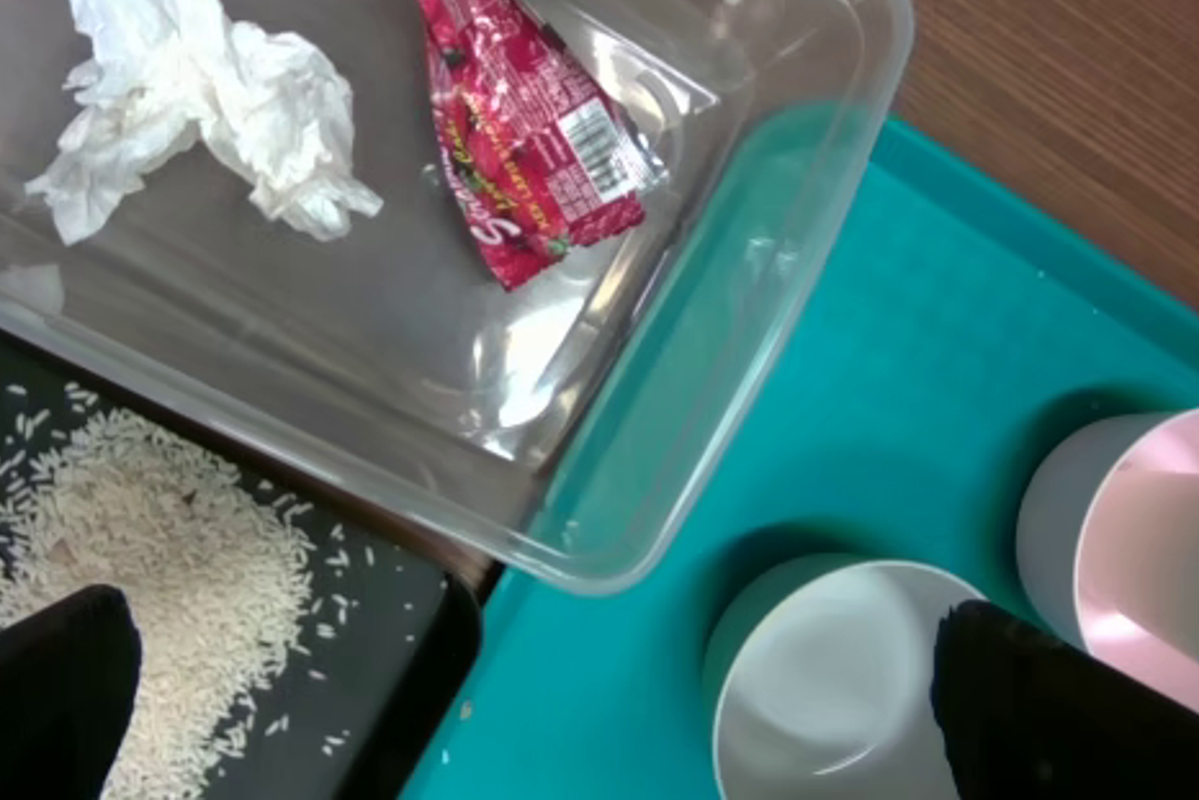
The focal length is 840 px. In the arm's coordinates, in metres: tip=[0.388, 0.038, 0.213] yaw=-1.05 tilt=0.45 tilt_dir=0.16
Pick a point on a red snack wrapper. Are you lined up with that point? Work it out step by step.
Red snack wrapper: pixel (546, 158)
Going straight down, the gripper lands at: (435, 407)
Offset right in the picture ≈ 0.035 m
Offset up in the picture ≈ 0.088 m
Picture right, in the arm's axes = (cos(yaw), sin(yaw)) = (cos(-1.05), sin(-1.05)) = (0.498, -0.867)
Picture up, in the arm's axes = (-sin(yaw), cos(yaw)) = (0.867, 0.498)
Move = offset right × picture right + offset up × picture up = 0.035 × (0.498, -0.867) + 0.088 × (0.867, 0.498) = (0.094, 0.013) m
Target = tip + move = (0.388, 0.038) + (0.094, 0.013) = (0.482, 0.051) m
Length of the move = √(0.094² + 0.013²) = 0.095 m
Lined up (within 0.02 m)? 0.095 ≥ 0.02, so no
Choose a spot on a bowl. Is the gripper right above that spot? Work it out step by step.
Bowl: pixel (827, 631)
Going straight down, the gripper lands at: (435, 407)
Offset right in the picture ≈ 0.156 m
Offset up in the picture ≈ -0.090 m
Picture right, in the arm's axes = (cos(yaw), sin(yaw)) = (cos(-1.05), sin(-1.05)) = (0.498, -0.867)
Picture up, in the arm's axes = (-sin(yaw), cos(yaw)) = (0.867, 0.498)
Move = offset right × picture right + offset up × picture up = 0.156 × (0.498, -0.867) + (-0.090) × (0.867, 0.498) = (0.000, -0.180) m
Target = tip + move = (0.388, 0.038) + (0.000, -0.180) = (0.388, -0.142) m
Length of the move = √(0.000² + (-0.180)²) = 0.180 m
Lined up (within 0.02 m)? 0.180 ≥ 0.02, so no
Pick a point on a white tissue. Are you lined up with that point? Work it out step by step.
White tissue: pixel (191, 78)
Going straight down, the gripper lands at: (435, 407)
Offset right in the picture ≈ -0.073 m
Offset up in the picture ≈ 0.102 m
Picture right, in the arm's axes = (cos(yaw), sin(yaw)) = (cos(-1.05), sin(-1.05)) = (0.498, -0.867)
Picture up, in the arm's axes = (-sin(yaw), cos(yaw)) = (0.867, 0.498)
Move = offset right × picture right + offset up × picture up = -0.073 × (0.498, -0.867) + 0.102 × (0.867, 0.498) = (0.052, 0.114) m
Target = tip + move = (0.388, 0.038) + (0.052, 0.114) = (0.440, 0.152) m
Length of the move = √(0.052² + 0.114²) = 0.125 m
Lined up (within 0.02 m)? 0.125 ≥ 0.02, so no
